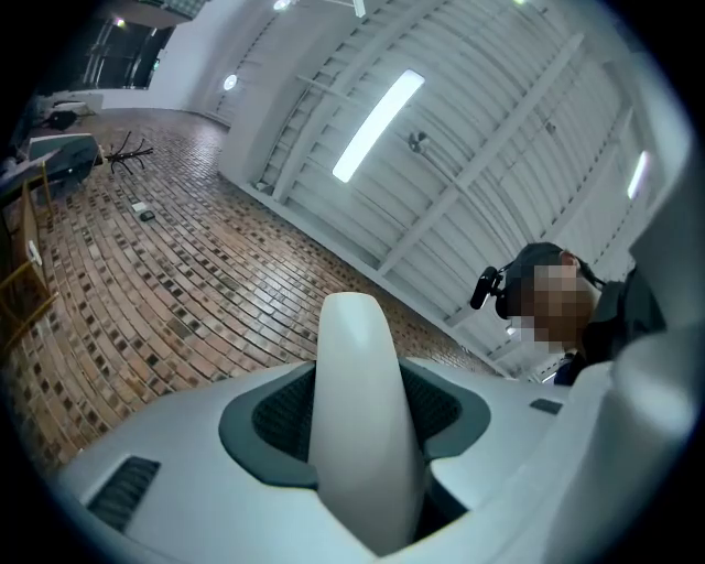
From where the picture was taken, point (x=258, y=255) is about 1.1 m away.
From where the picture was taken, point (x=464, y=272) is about 2.0 m away.
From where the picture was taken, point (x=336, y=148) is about 1.5 m away.
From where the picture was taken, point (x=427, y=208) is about 1.7 m away.
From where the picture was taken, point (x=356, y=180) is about 1.7 m away.
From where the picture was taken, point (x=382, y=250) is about 2.1 m away.
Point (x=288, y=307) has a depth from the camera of 1.0 m.
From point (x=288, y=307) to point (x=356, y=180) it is 1.5 m.
